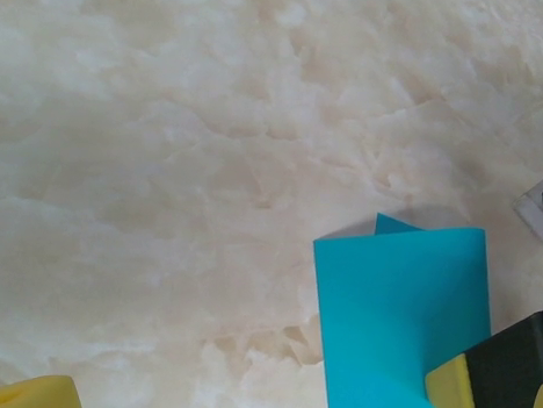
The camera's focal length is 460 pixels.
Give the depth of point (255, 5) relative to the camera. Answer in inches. 11.7 in
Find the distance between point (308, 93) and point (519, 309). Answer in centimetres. 20.6 cm
